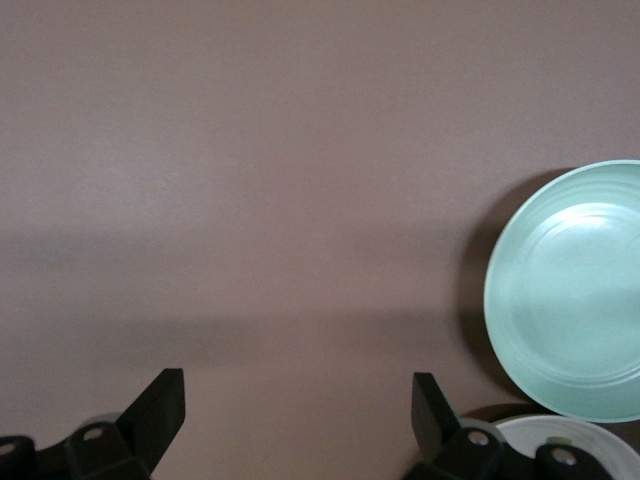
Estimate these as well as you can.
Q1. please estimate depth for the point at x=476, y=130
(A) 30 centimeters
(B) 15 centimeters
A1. A

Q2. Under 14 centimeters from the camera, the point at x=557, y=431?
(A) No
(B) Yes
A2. A

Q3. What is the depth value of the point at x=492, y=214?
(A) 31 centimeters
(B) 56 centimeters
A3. A

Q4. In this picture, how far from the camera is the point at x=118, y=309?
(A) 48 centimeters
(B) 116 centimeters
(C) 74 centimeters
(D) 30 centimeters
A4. D

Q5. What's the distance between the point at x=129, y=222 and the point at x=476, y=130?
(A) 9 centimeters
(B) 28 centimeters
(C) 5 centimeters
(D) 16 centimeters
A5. B

